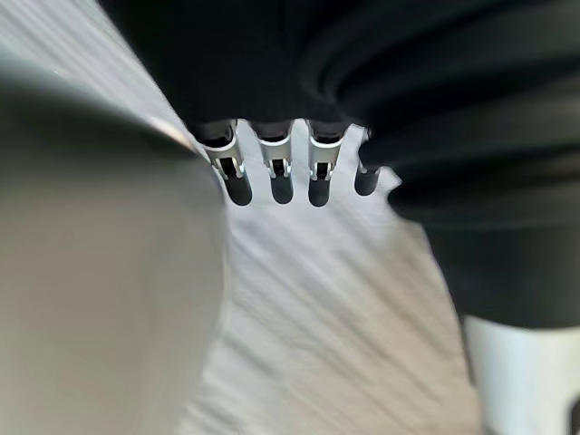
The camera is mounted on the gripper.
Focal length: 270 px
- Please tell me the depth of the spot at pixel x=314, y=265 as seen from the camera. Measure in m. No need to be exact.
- ~0.65 m
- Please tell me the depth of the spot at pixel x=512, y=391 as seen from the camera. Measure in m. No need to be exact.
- ~0.07 m
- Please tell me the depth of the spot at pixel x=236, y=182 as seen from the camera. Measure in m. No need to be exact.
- ~0.15 m
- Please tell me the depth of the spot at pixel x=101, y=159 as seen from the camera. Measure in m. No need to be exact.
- ~0.12 m
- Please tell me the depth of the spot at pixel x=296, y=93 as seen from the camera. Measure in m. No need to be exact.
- ~0.08 m
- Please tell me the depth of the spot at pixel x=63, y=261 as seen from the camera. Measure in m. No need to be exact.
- ~0.10 m
